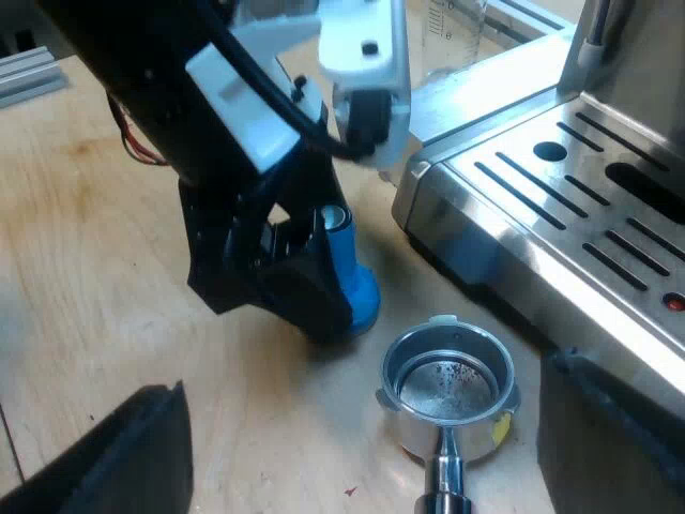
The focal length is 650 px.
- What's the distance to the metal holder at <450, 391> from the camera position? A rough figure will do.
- 31 cm
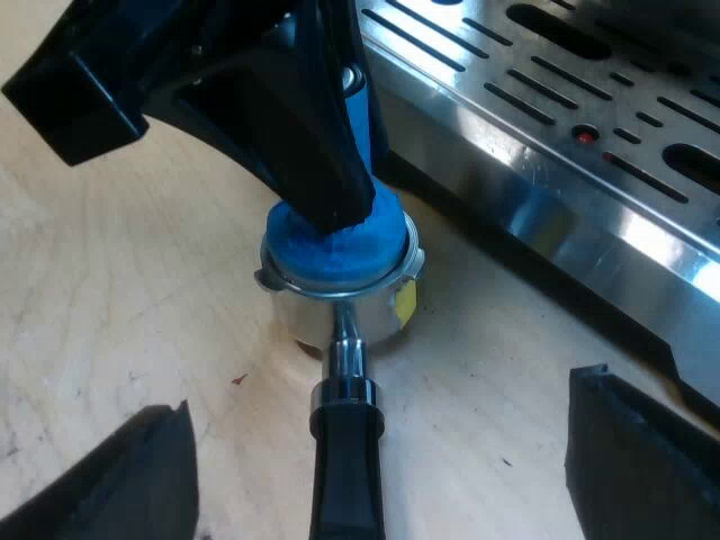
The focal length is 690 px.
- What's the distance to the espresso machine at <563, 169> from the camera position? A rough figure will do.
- 26 cm
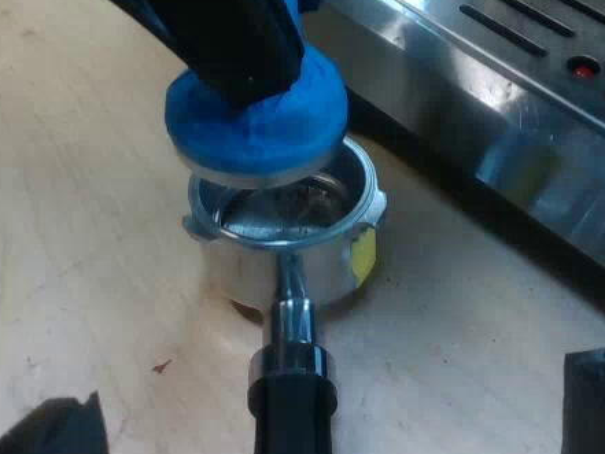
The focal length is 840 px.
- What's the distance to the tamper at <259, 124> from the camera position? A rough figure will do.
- 22 cm
